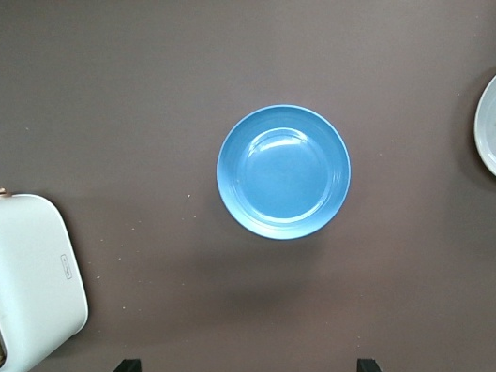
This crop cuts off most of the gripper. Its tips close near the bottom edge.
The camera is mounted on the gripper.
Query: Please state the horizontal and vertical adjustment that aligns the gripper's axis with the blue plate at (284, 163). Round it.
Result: Right: 3 cm / up: 13 cm
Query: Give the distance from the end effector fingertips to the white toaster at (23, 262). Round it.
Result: 42 cm
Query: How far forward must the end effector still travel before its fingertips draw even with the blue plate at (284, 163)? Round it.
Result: 40 cm
